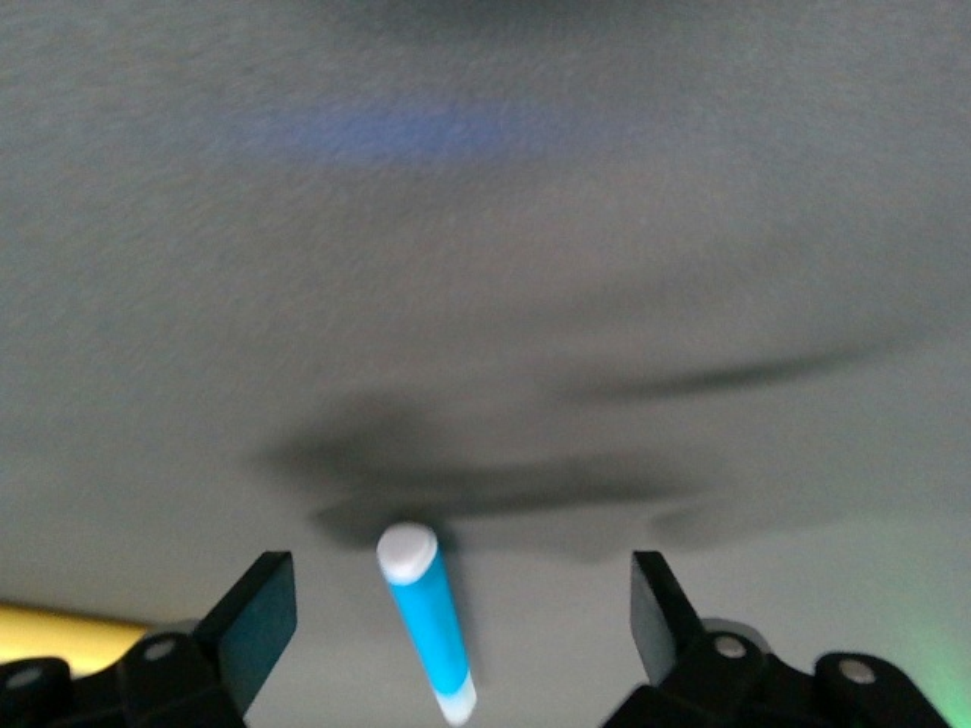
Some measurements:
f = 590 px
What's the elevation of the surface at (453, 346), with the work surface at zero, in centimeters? 0.0
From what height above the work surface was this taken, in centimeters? 7.8
